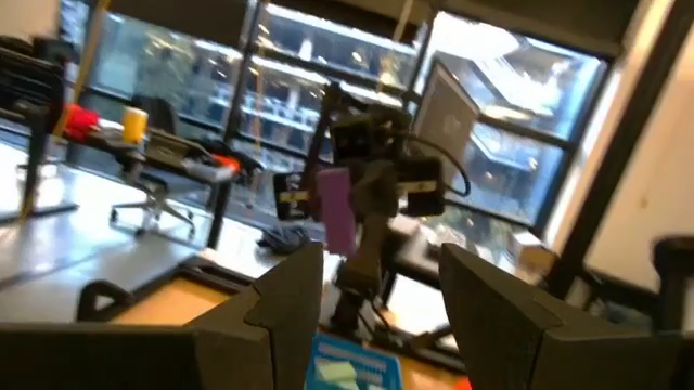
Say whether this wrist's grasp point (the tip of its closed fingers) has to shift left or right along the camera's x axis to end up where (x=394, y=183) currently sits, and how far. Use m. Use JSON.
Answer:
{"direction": "right", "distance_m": 0.036}

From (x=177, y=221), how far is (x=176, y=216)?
0.341ft

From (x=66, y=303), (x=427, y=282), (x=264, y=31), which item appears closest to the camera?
(x=427, y=282)

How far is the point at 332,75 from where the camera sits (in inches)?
134.04

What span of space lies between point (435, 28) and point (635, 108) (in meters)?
3.04

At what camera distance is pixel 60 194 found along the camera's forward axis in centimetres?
293.6

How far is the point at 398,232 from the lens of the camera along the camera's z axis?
115.8cm

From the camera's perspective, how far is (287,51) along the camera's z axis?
338.8 cm

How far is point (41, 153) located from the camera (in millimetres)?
2268

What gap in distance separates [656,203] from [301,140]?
3.02m

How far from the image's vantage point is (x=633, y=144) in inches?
23.38

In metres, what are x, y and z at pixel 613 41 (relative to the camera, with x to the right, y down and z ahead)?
(2.288, -1.365, 3.018)

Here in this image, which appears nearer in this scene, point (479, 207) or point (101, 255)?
point (101, 255)

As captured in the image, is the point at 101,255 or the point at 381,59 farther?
the point at 381,59

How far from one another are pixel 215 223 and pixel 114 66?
2.54m

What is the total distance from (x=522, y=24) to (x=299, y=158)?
237.2 centimetres

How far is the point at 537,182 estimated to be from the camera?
11.167ft

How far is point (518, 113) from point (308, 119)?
6.647ft

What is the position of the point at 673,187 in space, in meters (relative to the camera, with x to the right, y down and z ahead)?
(2.458, -0.079, 2.635)

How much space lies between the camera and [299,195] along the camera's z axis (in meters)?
0.41

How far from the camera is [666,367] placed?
0.04 m

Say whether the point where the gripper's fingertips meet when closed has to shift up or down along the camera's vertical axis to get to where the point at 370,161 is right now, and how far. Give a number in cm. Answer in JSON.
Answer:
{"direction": "up", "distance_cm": 6.0}

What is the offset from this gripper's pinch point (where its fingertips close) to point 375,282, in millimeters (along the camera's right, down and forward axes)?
(40, 147, 587)

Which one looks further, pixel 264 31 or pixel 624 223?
pixel 264 31

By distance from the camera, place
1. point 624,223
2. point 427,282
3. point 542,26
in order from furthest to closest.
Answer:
point 542,26 > point 624,223 > point 427,282

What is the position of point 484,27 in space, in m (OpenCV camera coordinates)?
(1.233, -1.574, 3.206)

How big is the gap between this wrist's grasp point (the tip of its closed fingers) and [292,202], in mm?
314
